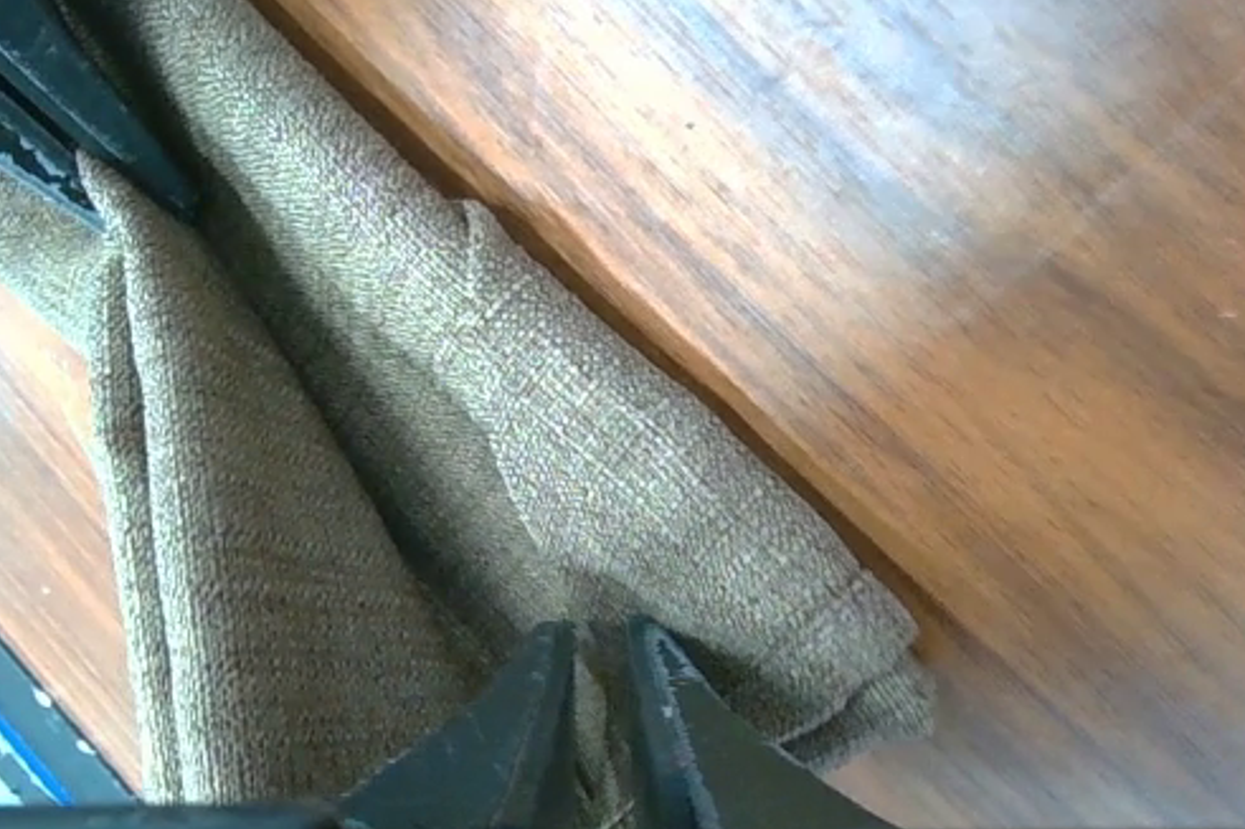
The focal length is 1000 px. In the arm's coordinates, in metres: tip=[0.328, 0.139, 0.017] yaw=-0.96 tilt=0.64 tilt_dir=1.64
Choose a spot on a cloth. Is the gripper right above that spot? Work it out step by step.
Cloth: pixel (381, 455)
Going straight down, the gripper lands at: (599, 642)
Gap right in the image ≈ -0.041 m
Gap up in the image ≈ 0.020 m
Image right, in the arm's axes = (cos(yaw), sin(yaw)) = (cos(-0.96), sin(-0.96)) = (0.574, -0.819)
Image up, in the arm's axes = (-sin(yaw), cos(yaw)) = (0.819, 0.574)
Move = gap right × image right + gap up × image up = -0.041 × (0.574, -0.819) + 0.020 × (0.819, 0.574) = (-0.007, 0.045) m
Goal = tip + move = (0.328, 0.139) + (-0.007, 0.045) = (0.321, 0.184) m
Length of the move = √((-0.007)² + 0.045²) = 0.046 m
Lined up (within 0.02 m)? 0.046 ≥ 0.02, so no
